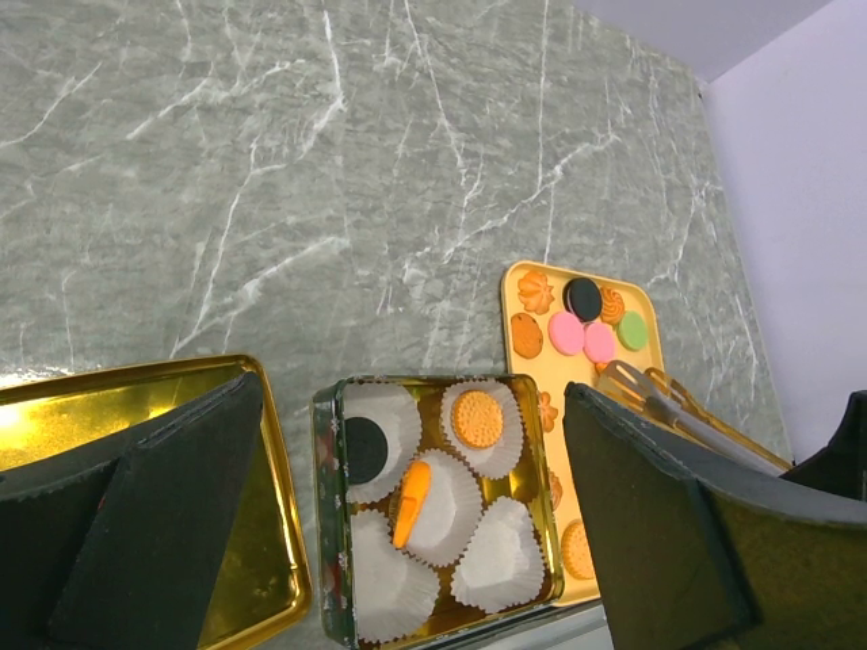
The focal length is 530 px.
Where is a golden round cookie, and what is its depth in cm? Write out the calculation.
Pixel: (477, 413)
Opposite edges: (478, 390), (478, 448)
Span in pixels = 448 − 390 = 58 px
Real span ≈ 4.7 cm
Distance from the camera = focal length × real span ÷ span in pixels = 530 × 4.7 ÷ 58 = 42.9 cm
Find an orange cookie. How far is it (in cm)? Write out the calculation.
Pixel: (524, 328)
Opposite edges: (525, 314), (529, 357)
Span in pixels = √((529 − 525)² + (357 − 314)²) = 43 px
Real span ≈ 4.1 cm
Distance from the camera = focal length × real span ÷ span in pixels = 530 × 4.1 ÷ 43 = 50.5 cm
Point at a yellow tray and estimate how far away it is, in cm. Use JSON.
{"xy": [263, 595], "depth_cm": 33.1}
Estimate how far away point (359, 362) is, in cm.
40.9
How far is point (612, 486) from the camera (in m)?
0.109
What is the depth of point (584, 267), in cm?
58.0
